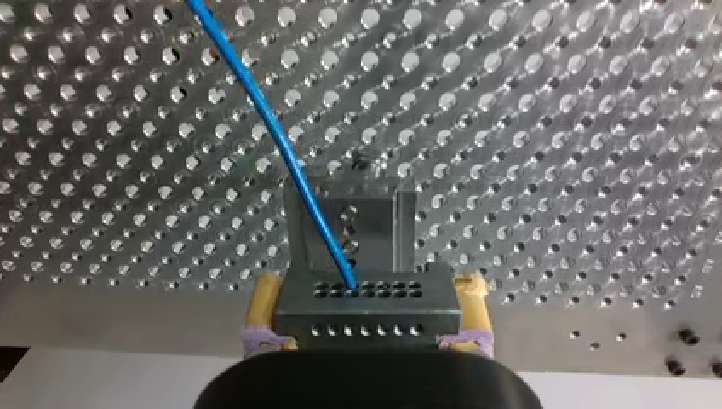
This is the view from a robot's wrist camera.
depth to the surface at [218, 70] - 26 cm
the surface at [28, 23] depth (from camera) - 25 cm
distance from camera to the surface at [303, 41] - 25 cm
